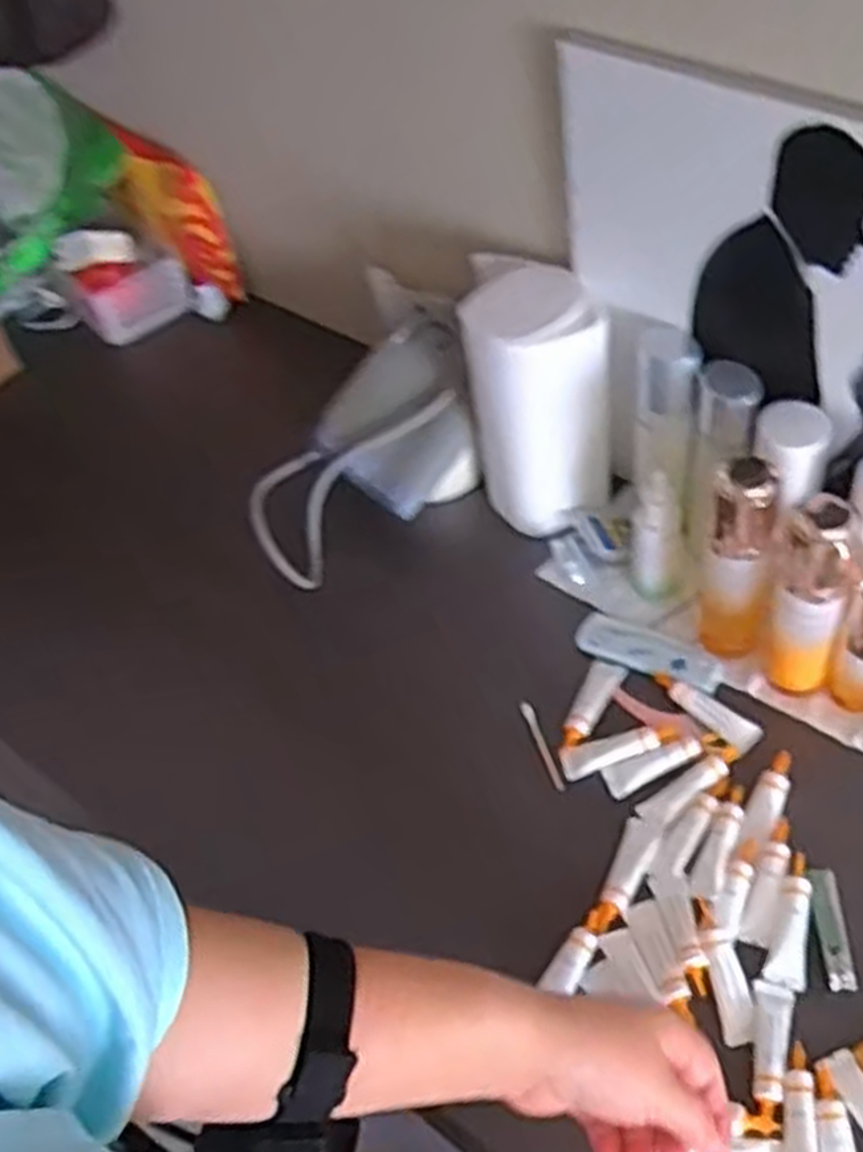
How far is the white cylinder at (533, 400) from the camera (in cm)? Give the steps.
Endpoints: (524, 263), (566, 527)
Real size ~ 20.2 cm
Apparent size = sqrt((566 - 524)**2 + (527 - 263)**2) = 267 px
Focal length ~ 1050 px
Distance from the camera = focal length * real size / apparent size = 1050 * 20.2 / 267 = 79.4 cm
